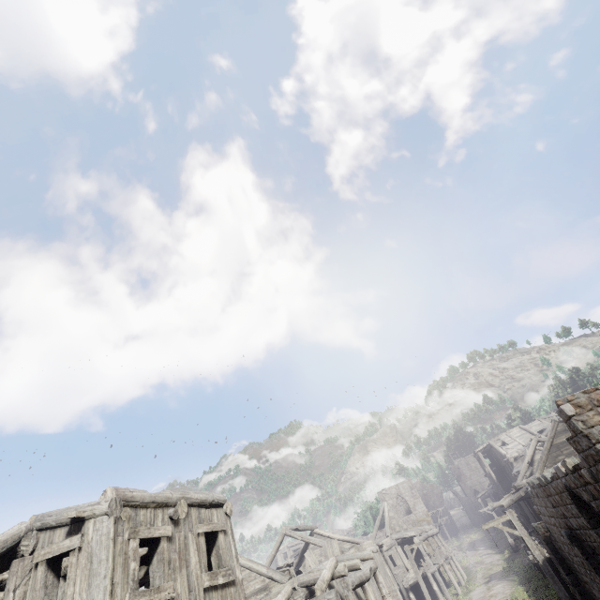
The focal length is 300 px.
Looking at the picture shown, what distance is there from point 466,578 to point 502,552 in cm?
855

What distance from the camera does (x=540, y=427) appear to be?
128 ft

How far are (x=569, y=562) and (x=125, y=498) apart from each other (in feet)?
71.2

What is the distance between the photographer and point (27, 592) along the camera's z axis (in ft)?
21.0

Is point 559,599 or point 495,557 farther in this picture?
point 495,557

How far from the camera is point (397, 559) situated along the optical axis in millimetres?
28688

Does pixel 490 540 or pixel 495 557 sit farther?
pixel 490 540

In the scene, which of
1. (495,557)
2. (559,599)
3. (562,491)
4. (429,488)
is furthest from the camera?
(429,488)

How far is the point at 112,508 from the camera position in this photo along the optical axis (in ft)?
22.3

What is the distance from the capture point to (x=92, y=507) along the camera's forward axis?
6852mm

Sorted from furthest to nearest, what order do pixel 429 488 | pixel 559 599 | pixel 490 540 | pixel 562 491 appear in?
1. pixel 429 488
2. pixel 490 540
3. pixel 559 599
4. pixel 562 491

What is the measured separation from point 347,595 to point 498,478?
138 feet

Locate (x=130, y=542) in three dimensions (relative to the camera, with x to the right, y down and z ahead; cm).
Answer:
(-382, 547, 677)

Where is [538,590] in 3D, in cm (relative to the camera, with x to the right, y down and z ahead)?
(1634, 1987, 2055)

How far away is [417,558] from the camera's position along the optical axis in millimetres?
31141

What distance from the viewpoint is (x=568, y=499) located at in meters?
11.6

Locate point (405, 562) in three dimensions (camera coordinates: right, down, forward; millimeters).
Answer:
(9899, 24681, 28156)

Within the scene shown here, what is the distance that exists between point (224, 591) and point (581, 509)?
12.8 m

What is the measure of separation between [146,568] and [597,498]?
16.6 m

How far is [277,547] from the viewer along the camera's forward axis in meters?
23.0

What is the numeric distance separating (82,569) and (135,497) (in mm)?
1454

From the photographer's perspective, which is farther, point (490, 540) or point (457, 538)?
point (457, 538)

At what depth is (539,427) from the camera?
1544 inches
